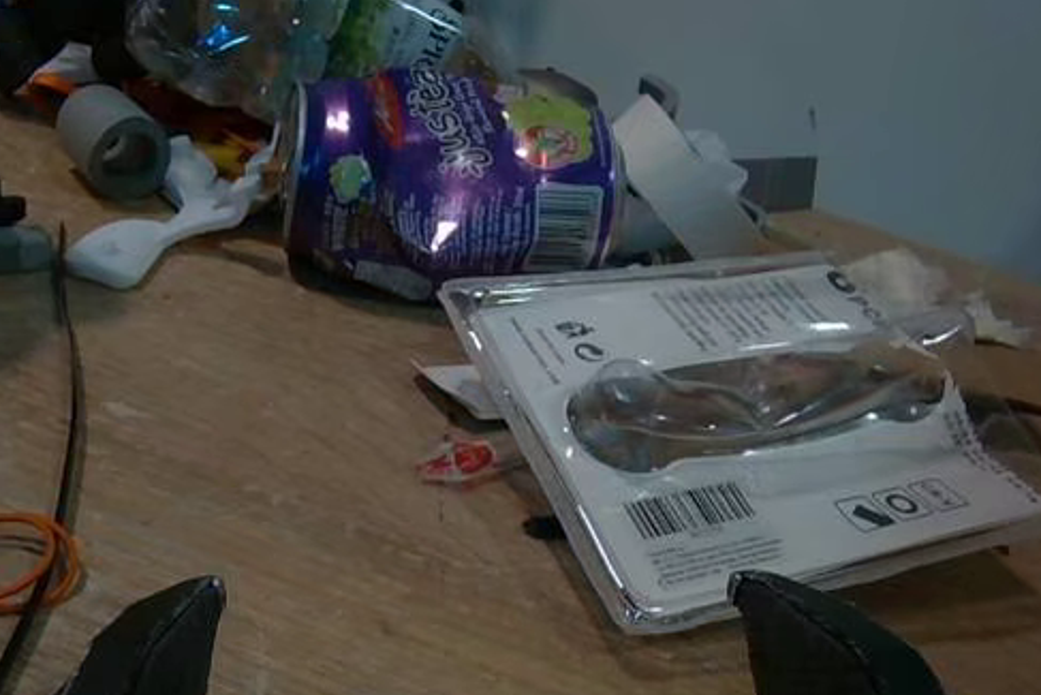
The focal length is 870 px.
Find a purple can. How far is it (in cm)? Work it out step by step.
Position in the image: (426, 176)
Endpoints: (287, 177), (622, 191)
Size in pixels = sqrt((622 - 287)^2 + (191 - 177)^2) = 335 px
True size ≈ 10.3 cm
Distance = focal length * true size / size in pixels = 870 * 10.3 / 335 = 26.7 cm
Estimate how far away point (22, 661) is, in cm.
14.4
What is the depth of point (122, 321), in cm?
25.7
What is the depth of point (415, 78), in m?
0.268
